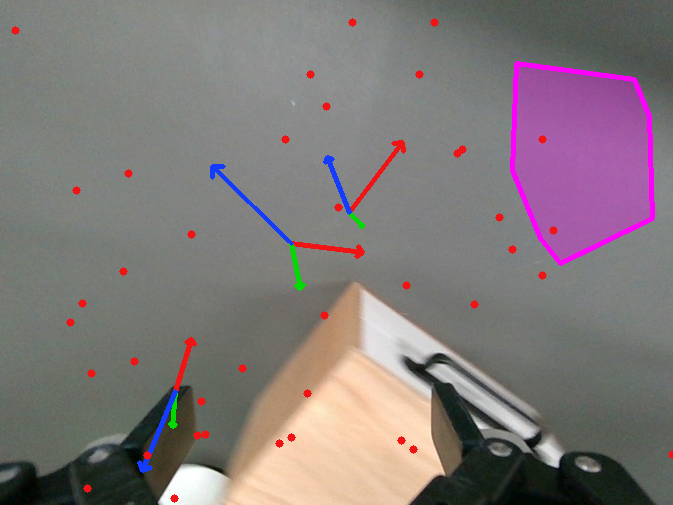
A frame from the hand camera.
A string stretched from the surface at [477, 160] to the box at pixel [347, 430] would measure 36.8 cm.
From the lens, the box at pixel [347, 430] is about 39.5 cm away.
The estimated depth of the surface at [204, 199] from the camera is 56.0 cm.
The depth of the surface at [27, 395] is 65.5 cm.
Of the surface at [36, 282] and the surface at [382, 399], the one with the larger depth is the surface at [36, 282].
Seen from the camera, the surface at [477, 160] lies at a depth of 53.1 cm.
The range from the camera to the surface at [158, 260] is 58.6 cm.
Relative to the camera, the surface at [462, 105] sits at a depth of 51.5 cm.
